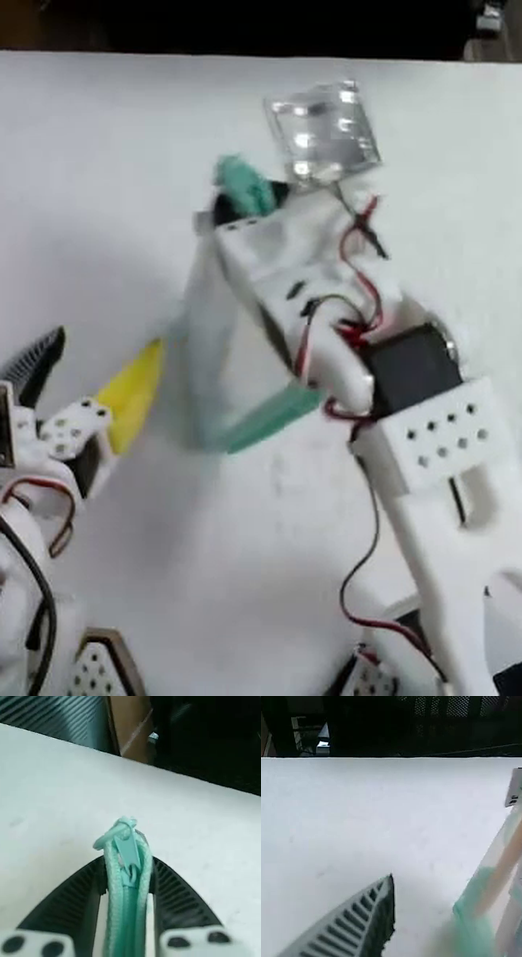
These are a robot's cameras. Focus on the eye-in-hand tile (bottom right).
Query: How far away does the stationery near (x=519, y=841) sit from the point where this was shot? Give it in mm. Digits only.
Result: 190
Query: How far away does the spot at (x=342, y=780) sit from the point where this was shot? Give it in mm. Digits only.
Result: 447
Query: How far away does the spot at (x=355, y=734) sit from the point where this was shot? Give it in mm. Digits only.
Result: 647
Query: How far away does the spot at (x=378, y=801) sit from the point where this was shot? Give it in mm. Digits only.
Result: 416
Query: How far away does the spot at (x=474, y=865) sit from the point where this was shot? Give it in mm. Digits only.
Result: 340
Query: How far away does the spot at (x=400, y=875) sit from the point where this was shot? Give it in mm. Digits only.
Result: 330
